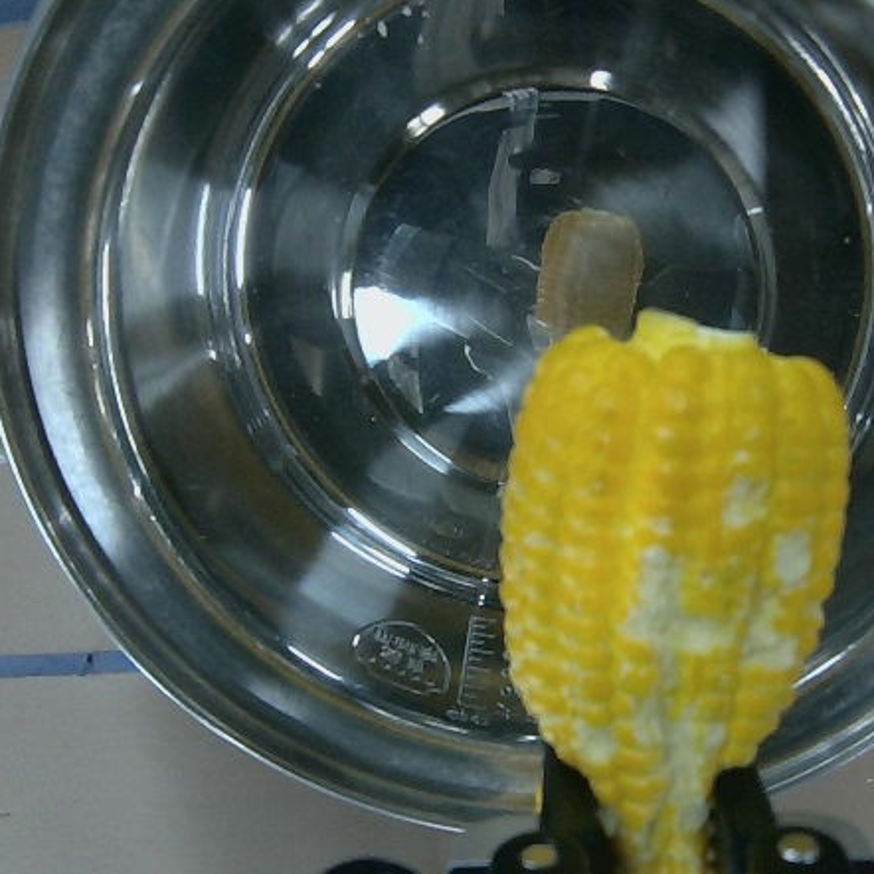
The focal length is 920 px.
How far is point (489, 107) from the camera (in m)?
0.269
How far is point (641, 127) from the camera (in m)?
0.271
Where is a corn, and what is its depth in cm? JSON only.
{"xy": [675, 493], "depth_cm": 12.3}
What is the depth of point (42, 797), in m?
0.390
